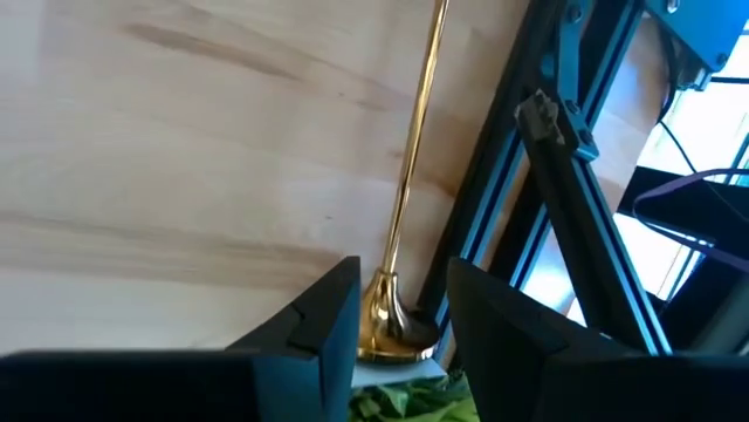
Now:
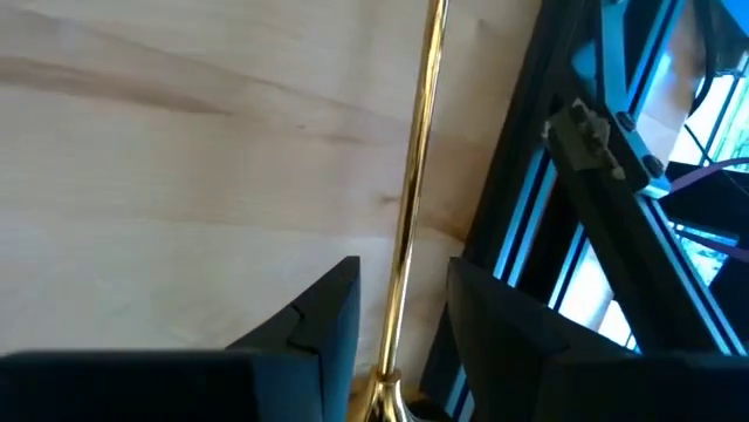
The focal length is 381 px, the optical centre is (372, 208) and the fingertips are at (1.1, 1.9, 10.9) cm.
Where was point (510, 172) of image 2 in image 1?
[489, 143]
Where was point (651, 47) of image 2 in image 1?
[609, 59]
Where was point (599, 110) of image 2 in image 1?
[553, 97]
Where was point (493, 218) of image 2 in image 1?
[473, 180]
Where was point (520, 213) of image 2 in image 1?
[495, 179]
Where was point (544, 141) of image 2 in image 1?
[516, 120]
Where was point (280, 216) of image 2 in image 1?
[321, 154]
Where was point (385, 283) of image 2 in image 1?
[389, 215]
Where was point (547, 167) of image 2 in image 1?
[518, 144]
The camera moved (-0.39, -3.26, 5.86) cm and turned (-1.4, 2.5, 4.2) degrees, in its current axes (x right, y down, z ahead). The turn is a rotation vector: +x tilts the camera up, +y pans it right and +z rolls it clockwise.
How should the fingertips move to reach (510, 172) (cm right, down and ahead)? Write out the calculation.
Match in image 1: (489, 143)
Lens distortion: small
With the camera's turn undone = (489, 143) rotated by (1.4, -2.5, -4.2) degrees = (466, 126)
Parallax in y = 126 - 172 = -46 px
Pixels from centre = 126 - 208 = -82 px
Depth = (focal length · move down - pixels from centre · move ahead) / parallax = (381 · (-3.26) - (-82) · 5.86) / (-46) = (-1242.06 - (-480.52)) / (-46) = -761.54 / (-46) = 16.6 cm
Right of the camera = (x - centre x) · depth / focal length = (510 - 372) · 16.6 / 381 = 6.0 cm
Down from the camera = (y - centre y) · depth / focal length = (172 - 208) · 16.6 / 381 = -1.6 cm
Offset = (right, down, depth) - fingertips = (6.0, -1.6, 16.6) - (1.1, 1.9, 10.9) = (4.9, -3.5, 5.7) cm
Would the fingertips close on that exact spot? no
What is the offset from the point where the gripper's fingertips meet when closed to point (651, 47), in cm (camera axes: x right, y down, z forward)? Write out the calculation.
Match in image 1: (609, 59)
Lens distortion: small
With the camera's turn undone = (609, 59) rotated by (1.4, -2.5, -4.2) degrees = (577, 36)
Parallax in x = 577 - 651 = -74 px
Pixels from centre = 577 - 372 = 205 px
Depth = (focal length · move right - pixels from centre · move ahead) / parallax = (381 · (-0.39) - 205 · 5.86) / (-74) = (-148.59 - 1201.3) / (-74) = -1349.89 / (-74) = 18.2 cm
Right of the camera ≈ 13.5 cm
Down from the camera ≈ -7.8 cm
Offset = (right, down, depth) - fingertips = (13.5, -7.8, 18.2) - (1.1, 1.9, 10.9) = (12.4, -9.7, 7.3) cm
Would the fingertips close on that exact spot? no
